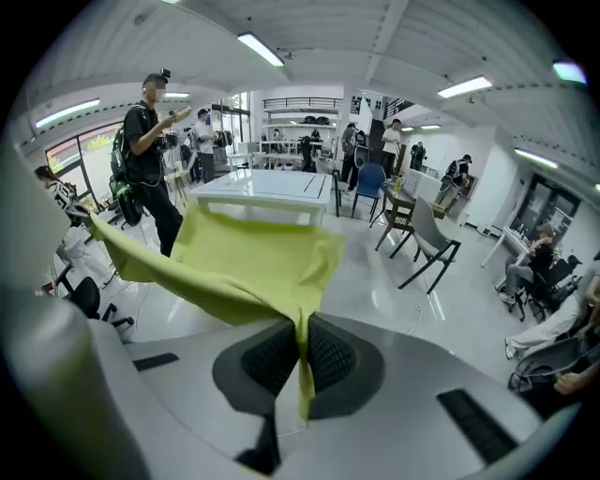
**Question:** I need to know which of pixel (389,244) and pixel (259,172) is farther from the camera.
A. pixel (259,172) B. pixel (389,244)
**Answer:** B. pixel (389,244)

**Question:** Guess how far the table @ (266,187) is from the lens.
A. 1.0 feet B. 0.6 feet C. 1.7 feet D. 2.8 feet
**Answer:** D. 2.8 feet

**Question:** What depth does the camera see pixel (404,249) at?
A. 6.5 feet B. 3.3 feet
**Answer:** A. 6.5 feet

